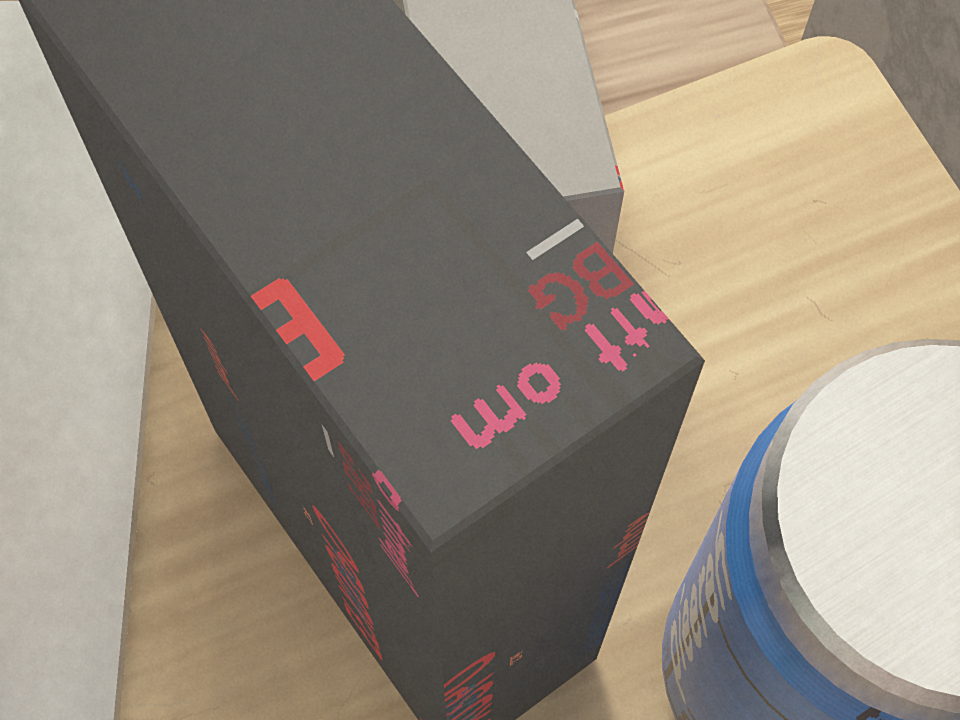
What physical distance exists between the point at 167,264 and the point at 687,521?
156 mm

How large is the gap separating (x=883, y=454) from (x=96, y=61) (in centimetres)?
12.7

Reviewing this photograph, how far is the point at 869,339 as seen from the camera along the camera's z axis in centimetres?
35.3

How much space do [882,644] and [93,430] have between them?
0.197 m

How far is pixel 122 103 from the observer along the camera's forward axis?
0.183 m

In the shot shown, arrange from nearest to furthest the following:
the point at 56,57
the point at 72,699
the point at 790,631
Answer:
1. the point at 56,57
2. the point at 790,631
3. the point at 72,699

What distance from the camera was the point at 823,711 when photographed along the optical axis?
0.224 m

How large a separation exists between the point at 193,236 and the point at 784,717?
0.129 m

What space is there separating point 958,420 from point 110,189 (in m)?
0.138

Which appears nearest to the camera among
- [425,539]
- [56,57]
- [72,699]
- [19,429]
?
[425,539]

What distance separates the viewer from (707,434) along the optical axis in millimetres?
343

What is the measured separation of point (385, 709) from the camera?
316mm

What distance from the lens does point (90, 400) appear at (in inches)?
13.37

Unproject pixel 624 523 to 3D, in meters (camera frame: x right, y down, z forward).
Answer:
(0.022, 0.025, 0.217)

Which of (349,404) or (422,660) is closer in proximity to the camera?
(349,404)

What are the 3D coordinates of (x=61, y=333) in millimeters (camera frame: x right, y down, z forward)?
(-100, -6, 346)

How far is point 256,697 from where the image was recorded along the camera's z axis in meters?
0.317

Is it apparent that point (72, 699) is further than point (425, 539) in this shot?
Yes

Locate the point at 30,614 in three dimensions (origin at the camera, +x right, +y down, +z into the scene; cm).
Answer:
(-9.9, 5.6, 31.9)

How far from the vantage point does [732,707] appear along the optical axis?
0.262 meters

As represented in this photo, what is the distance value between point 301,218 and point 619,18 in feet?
0.782

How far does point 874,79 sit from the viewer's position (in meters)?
0.383

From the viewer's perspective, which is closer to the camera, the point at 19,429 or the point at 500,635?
the point at 500,635
